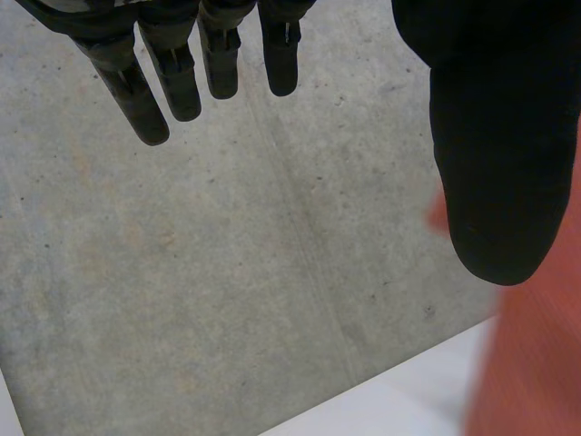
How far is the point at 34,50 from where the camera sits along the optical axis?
645 mm

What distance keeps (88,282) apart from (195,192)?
0.250 metres

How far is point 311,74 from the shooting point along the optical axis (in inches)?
29.72

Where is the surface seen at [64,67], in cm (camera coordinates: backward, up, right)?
(-65.3, 28.4, -41.9)

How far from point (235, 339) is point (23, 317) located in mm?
367

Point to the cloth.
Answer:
[536,364]

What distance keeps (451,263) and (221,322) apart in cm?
51.4

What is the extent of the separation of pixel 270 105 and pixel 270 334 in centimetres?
46.0

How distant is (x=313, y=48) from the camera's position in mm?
761

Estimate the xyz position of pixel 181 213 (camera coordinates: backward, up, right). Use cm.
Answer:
(-67.5, 1.4, -20.9)

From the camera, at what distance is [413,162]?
79.1cm

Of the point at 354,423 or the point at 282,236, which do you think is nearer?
the point at 354,423

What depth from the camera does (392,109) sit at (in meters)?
0.790

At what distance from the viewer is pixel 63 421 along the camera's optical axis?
0.608 meters

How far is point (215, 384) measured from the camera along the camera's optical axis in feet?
2.186

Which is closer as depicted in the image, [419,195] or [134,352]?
[134,352]

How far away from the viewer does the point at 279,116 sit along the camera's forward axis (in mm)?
732
